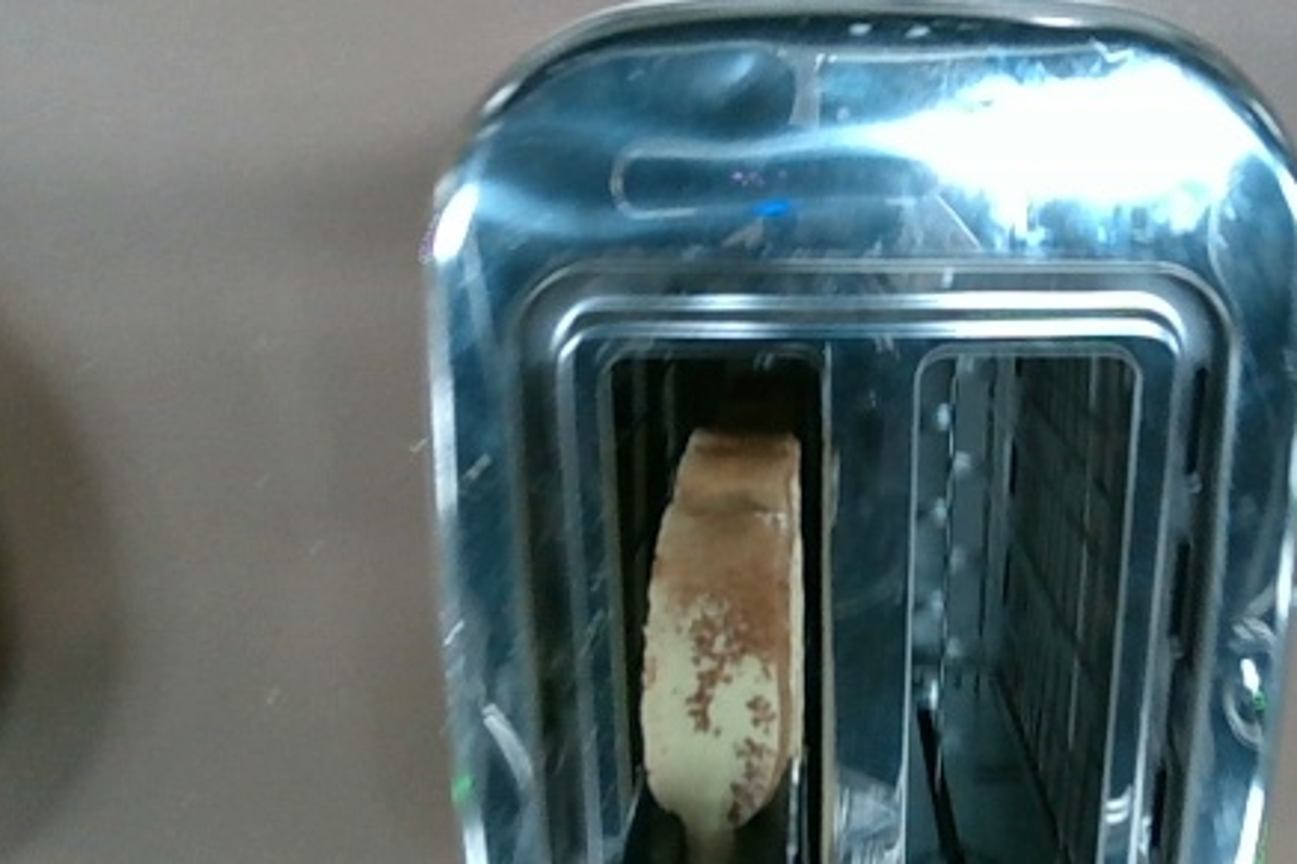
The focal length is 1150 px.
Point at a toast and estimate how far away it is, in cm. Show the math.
Location: (725, 642)
Edges: (642, 641), (802, 647)
Span in the image = sqrt((802 - 642)**2 + (647 - 641)**2) = 160 px
Real span ~ 1.9 cm
Distance from the camera = focal length * real span / span in the image = 1150 * 1.9 / 160 = 13.7 cm
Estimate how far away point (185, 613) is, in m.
0.399
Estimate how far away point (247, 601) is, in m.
0.398
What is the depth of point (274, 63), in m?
0.353
